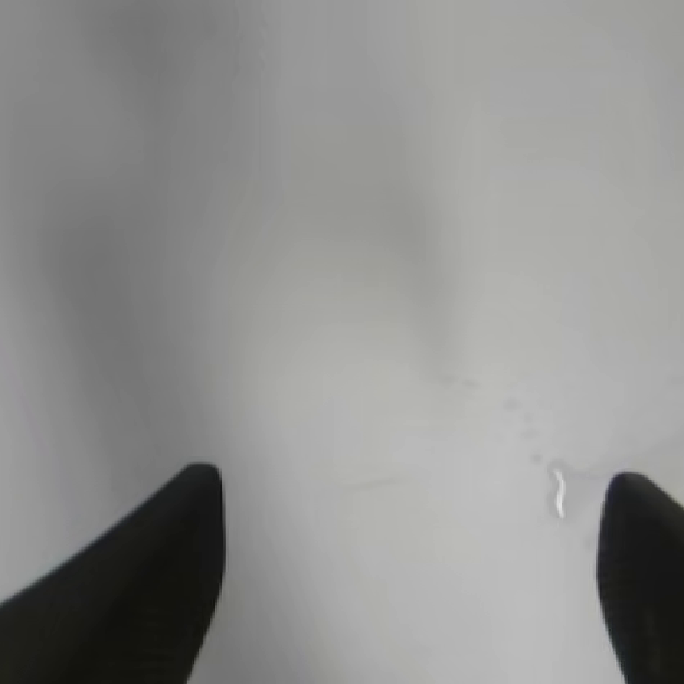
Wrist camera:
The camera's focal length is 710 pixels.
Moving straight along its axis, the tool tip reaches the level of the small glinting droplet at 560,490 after 134 mm.
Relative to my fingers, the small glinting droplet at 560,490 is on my right.
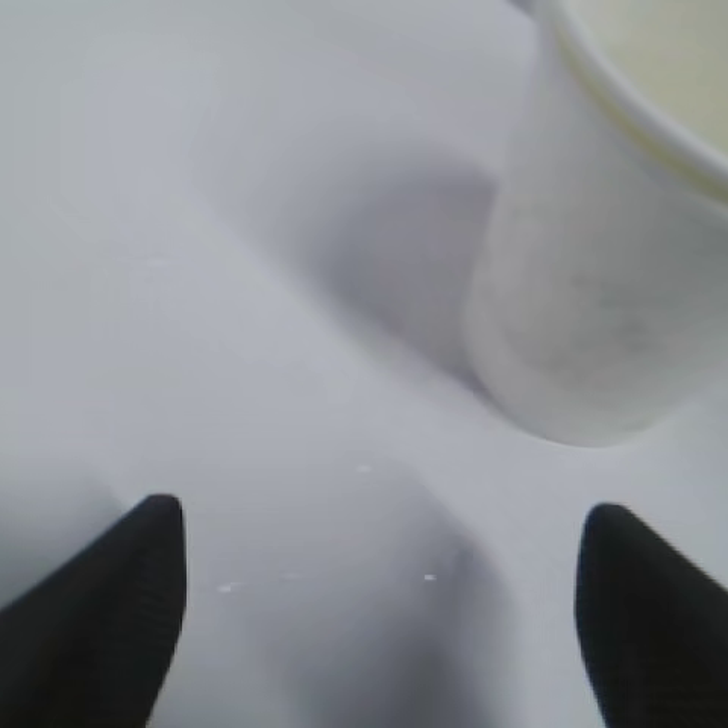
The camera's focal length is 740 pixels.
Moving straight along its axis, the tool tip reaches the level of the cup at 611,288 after 15 mm.
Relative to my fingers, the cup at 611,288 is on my right.
